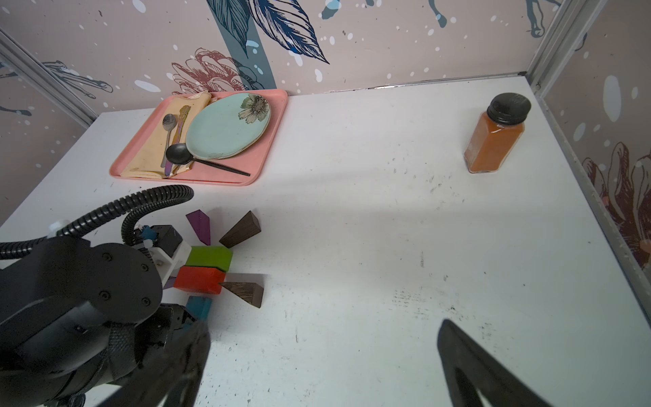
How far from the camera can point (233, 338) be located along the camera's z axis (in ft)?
1.01

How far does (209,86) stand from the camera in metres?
0.60

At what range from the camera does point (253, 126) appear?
505 millimetres

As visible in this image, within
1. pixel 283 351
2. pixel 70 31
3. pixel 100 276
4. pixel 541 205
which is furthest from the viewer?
pixel 70 31

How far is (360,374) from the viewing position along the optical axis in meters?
0.26

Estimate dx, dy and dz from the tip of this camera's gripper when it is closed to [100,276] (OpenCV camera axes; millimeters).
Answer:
(-142, -6, 49)

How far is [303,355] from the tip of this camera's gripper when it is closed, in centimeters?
22.7

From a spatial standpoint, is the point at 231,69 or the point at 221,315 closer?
the point at 221,315

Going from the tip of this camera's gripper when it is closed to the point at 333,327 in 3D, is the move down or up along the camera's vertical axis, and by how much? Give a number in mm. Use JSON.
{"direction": "down", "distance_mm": 100}

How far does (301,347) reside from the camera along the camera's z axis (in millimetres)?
287

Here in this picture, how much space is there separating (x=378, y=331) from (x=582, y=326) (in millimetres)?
217

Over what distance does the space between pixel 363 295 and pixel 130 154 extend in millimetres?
618

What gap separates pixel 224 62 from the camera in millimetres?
550

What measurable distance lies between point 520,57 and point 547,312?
0.46m

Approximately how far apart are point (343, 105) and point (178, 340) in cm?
49.7

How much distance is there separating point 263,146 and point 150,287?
1.154 feet

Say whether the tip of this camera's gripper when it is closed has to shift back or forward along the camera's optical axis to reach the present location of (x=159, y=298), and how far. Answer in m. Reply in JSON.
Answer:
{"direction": "forward", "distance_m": 0.077}

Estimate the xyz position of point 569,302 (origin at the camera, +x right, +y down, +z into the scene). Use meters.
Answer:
(0.281, 0.108, 0.260)

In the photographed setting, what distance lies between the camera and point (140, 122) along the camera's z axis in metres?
0.62

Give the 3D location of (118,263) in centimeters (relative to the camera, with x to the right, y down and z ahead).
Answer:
(-14.4, 4.1, 15.9)

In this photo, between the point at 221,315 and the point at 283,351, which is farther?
the point at 221,315

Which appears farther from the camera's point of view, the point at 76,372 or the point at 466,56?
the point at 466,56

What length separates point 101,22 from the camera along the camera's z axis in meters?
0.51

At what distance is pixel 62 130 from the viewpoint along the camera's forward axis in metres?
0.67

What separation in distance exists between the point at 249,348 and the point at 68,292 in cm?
21.9

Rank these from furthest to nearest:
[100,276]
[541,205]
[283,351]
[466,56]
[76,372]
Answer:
[466,56], [541,205], [283,351], [76,372], [100,276]

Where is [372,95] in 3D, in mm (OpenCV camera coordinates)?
(106, -217, 504)
